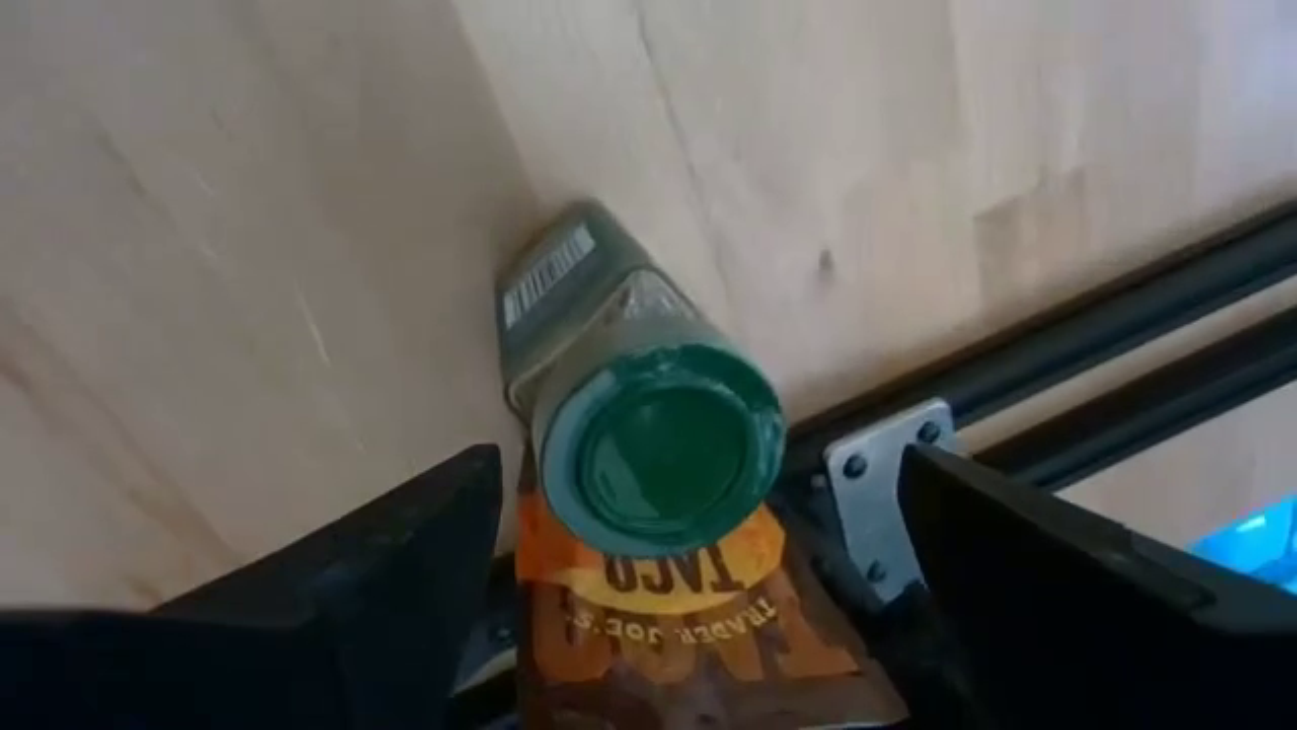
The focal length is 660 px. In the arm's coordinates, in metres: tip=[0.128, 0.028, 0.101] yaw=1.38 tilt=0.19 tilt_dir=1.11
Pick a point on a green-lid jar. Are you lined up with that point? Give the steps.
Green-lid jar: pixel (649, 414)
Where the gripper would land: (696, 444)
Error right in the image ≈ -0.008 m
Error up in the image ≈ 0.007 m
Image right, in the arm's axes = (cos(yaw), sin(yaw)) = (cos(1.38), sin(1.38)) = (0.190, 0.982)
Image up, in the arm's axes = (-sin(yaw), cos(yaw)) = (-0.982, 0.190)
Move = error right × image right + error up × image up = -0.008 × (0.190, 0.982) + 0.007 × (-0.982, 0.190) = (-0.008, -0.007) m
Target = tip + move = (0.128, 0.028) + (-0.008, -0.007) = (0.120, 0.021) m
Distance to move = √((-0.008)² + (-0.007)²) = 0.011 m
Lined up (within 0.02 m)? 0.011 < 0.02, so yes
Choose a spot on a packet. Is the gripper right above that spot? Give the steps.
Packet: pixel (679, 607)
Where the gripper would land: (696, 444)
Error right in the image ≈ 0.002 m
Error up in the image ≈ -0.053 m
Image right, in the arm's axes = (cos(yaw), sin(yaw)) = (cos(1.38), sin(1.38)) = (0.190, 0.982)
Image up, in the arm's axes = (-sin(yaw), cos(yaw)) = (-0.982, 0.190)
Move = error right × image right + error up × image up = 0.002 × (0.190, 0.982) + (-0.053) × (-0.982, 0.190) = (0.052, -0.008) m
Target = tip + move = (0.128, 0.028) + (0.052, -0.008) = (0.180, 0.020) m
Distance to move = √(0.052² + (-0.008)²) = 0.053 m
Lined up (within 0.02 m)? 0.053 ≥ 0.02, so no
